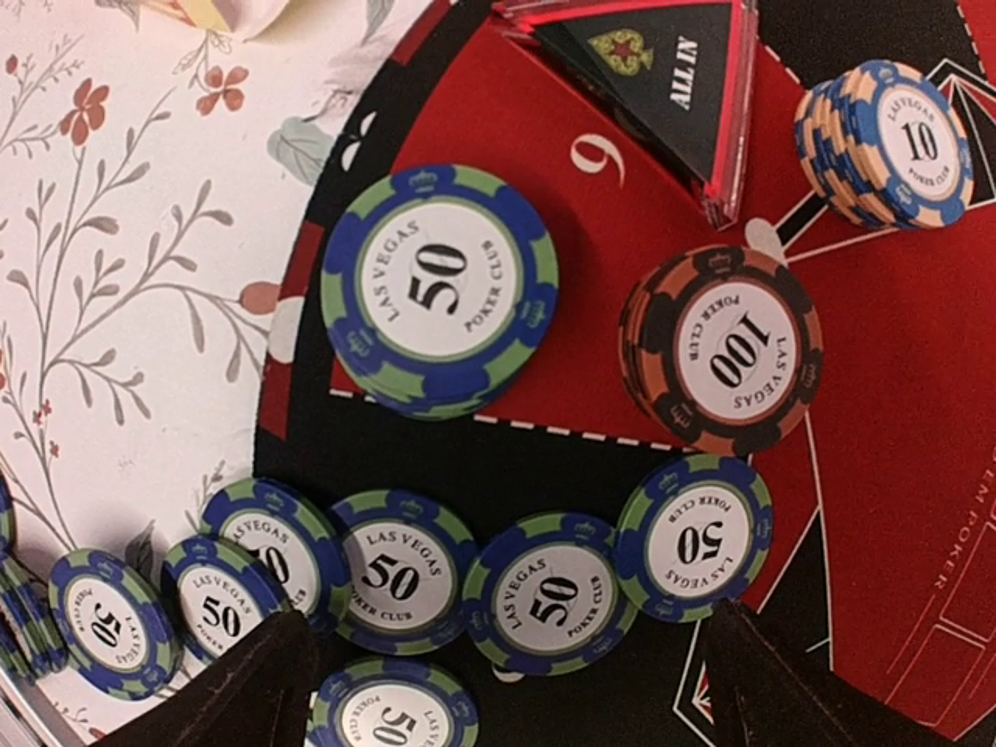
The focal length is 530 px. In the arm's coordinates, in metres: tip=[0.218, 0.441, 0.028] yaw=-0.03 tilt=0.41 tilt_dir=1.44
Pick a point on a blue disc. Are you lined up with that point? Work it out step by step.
Blue disc: at (696, 525)
Spot straight below the gripper: (505, 616)
Gap right in the picture ≈ 0.042 m
Gap up in the picture ≈ 0.017 m
Picture right, in the arm's axes = (cos(yaw), sin(yaw)) = (cos(-0.03), sin(-0.03)) = (1.000, -0.030)
Picture up, in the arm's axes = (-sin(yaw), cos(yaw)) = (0.030, 1.000)
Move = gap right * picture right + gap up * picture up = 0.042 * (1.000, -0.030) + 0.017 * (0.030, 1.000) = (0.043, 0.016) m
New position = tip + move = (0.218, 0.441) + (0.043, 0.016) = (0.261, 0.457) m
Length of the move = sqrt(0.043^2 + 0.016^2) = 0.046 m
Lined up (within 0.02 m)? 0.046 >= 0.02, so no
